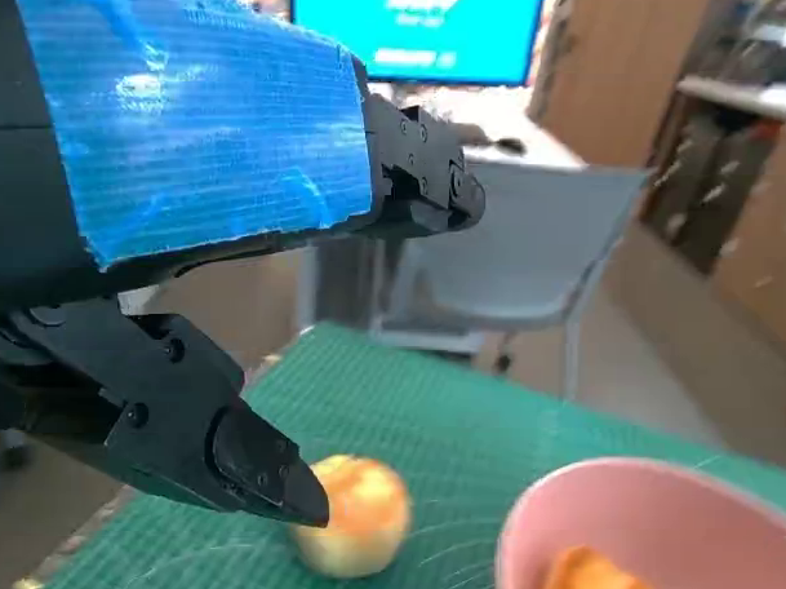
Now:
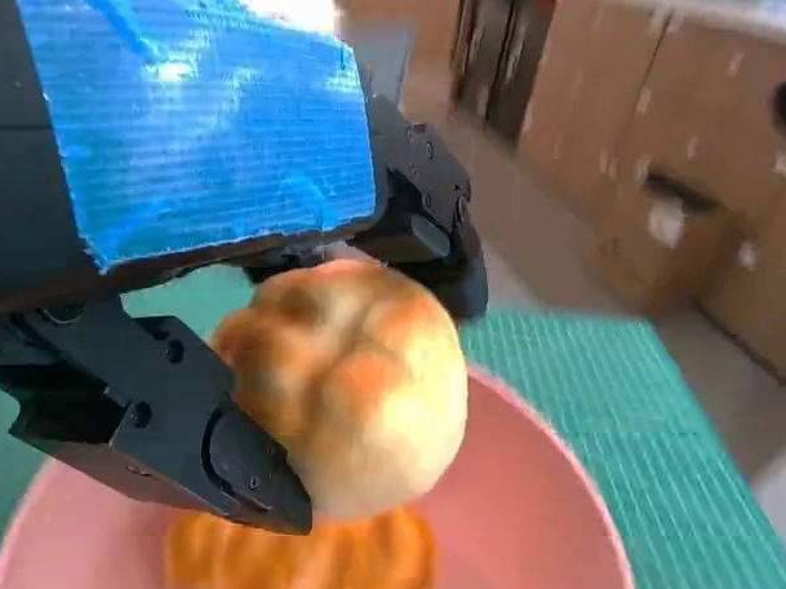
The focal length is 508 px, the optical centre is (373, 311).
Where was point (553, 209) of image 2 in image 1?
[748, 344]
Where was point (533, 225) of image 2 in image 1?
[724, 357]
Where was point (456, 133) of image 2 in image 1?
[640, 247]
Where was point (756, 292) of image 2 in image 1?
out of view
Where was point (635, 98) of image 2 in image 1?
out of view
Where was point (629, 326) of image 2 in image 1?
out of view
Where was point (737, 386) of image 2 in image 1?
out of view
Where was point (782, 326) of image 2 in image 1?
out of view
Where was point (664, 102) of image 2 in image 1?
out of view
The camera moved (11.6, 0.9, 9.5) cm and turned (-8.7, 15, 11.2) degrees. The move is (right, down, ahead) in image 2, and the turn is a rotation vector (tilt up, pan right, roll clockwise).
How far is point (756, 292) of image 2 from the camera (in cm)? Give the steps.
Match in image 1: out of view, so can't triangulate
Estimated depth: about 142.2 cm
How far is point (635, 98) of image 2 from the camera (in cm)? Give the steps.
Match in image 1: out of view, so can't triangulate
Estimated depth: about 174.0 cm
